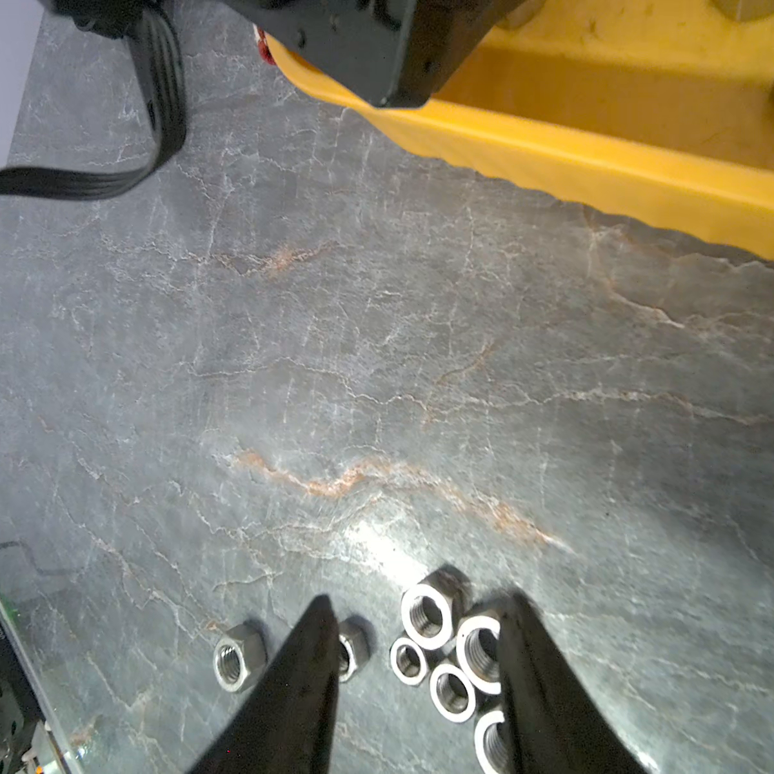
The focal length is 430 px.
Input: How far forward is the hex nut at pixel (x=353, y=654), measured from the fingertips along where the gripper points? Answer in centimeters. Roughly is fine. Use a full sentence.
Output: The approach depth from the fingertips to the hex nut at pixel (x=353, y=654) is about 5 cm.
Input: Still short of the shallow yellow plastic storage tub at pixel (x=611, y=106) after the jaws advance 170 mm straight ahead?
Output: No.
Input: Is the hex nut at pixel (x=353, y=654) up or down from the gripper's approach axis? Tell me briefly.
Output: Shift down.
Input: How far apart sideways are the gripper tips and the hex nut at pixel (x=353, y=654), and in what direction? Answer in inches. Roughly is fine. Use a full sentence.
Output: To be in line with the hex nut at pixel (x=353, y=654), the fingertips should slide 1 in left.
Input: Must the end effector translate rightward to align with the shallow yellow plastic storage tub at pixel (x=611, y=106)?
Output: Yes.
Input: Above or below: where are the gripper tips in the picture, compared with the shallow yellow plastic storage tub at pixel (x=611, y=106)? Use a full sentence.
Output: The gripper tips appear below the shallow yellow plastic storage tub at pixel (x=611, y=106) in the picture.
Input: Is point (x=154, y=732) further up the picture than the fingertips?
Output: No.
